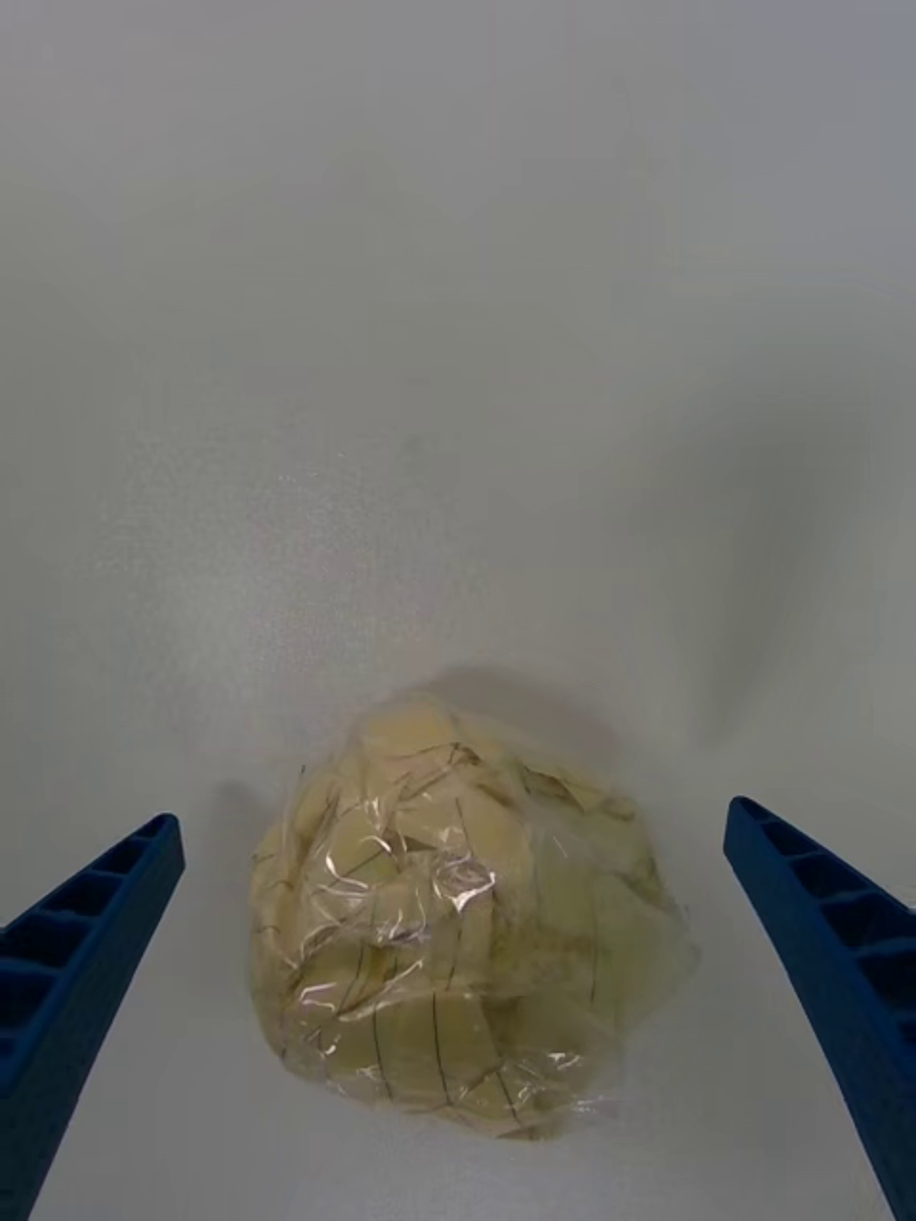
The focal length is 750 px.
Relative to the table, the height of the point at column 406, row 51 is 0 inches.
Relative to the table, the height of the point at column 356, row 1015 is 2 inches.
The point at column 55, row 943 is 2 inches above the table.
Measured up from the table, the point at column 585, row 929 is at 2 inches.
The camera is 6 inches above the table.
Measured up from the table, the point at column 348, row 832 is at 2 inches.
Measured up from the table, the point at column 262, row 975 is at 2 inches.
